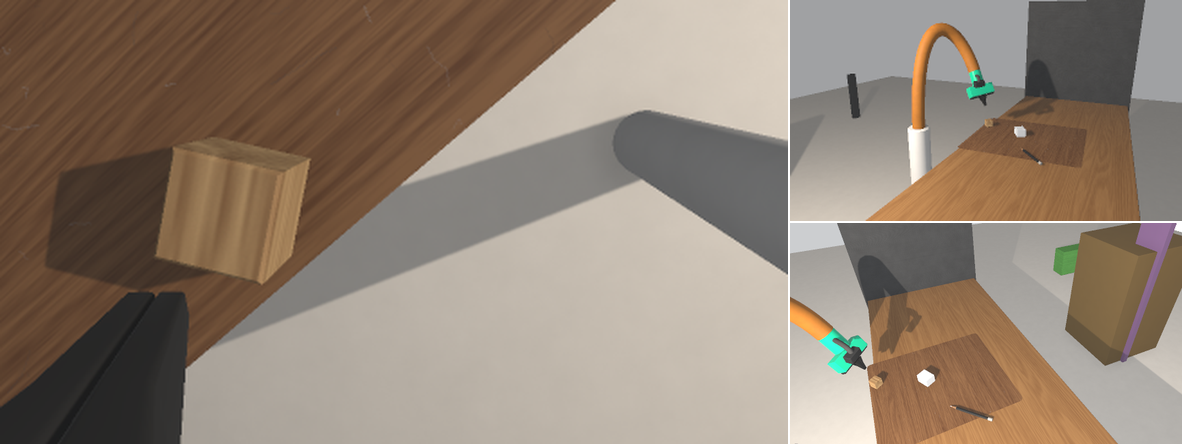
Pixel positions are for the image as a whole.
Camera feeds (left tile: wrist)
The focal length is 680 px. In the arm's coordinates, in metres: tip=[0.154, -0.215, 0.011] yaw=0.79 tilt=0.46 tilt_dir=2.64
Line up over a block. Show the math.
Block: at (231, 208)
Where the gripper would land: (314, 190)
Error right in the image ≈ -0.014 m
Error up in the image ≈ 0.000 m
Image right, in the arm's axes = (cos(yaw), sin(yaw)) = (cos(0.79), sin(0.79)) = (0.704, 0.710)
Image up, in the arm's axes = (-sin(yaw), cos(yaw)) = (-0.710, 0.704)
Move = error right * image right + error up * image up = -0.014 * (0.704, 0.710) + 0.000 * (-0.710, 0.704) = (-0.010, -0.010) m
New position = tip + move = (0.154, -0.215) + (-0.010, -0.010) = (0.144, -0.225) m
Length of the move = sqrt((-0.010)^2 + (-0.010)^2) = 0.014 m
Lined up before moving (within 0.02 m)? 0.014 < 0.02, so yes
